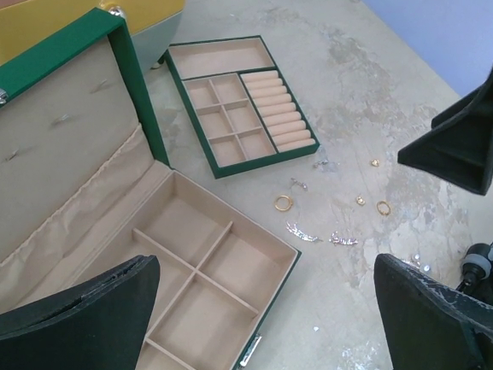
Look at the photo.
Operator: Is nudging the box lid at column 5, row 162 to the left in the camera frame the way to close the gap between it and the gripper?
Robot: no
Operator: Considering only the jewelry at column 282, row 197 and the box lid, is the jewelry in the foreground or the background?
Robot: the background
Operator: Which side of the frame, right or left, would you cut away to lose the jewelry while keeping the box lid?
Robot: right
Operator: Consider two claims. First: the box lid is farther from the lens than the jewelry. Second: the jewelry is farther from the lens than the box lid. Which one is correct, the first claim or the second claim?
Robot: the second claim
